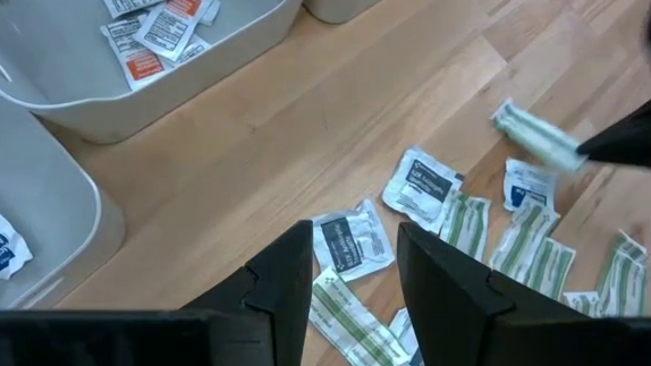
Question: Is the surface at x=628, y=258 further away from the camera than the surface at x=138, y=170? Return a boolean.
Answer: True

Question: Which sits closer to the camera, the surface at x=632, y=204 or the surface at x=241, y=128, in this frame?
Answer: The surface at x=241, y=128.

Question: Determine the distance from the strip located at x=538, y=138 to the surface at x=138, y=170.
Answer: 32.3cm.

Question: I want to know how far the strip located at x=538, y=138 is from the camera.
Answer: 32.2cm.

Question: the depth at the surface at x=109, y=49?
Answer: 25.0cm.

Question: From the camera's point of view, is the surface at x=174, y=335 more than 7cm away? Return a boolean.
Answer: False

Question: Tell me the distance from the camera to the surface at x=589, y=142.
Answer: 28.5cm.

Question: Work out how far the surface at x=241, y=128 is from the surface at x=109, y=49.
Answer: 10.4cm.

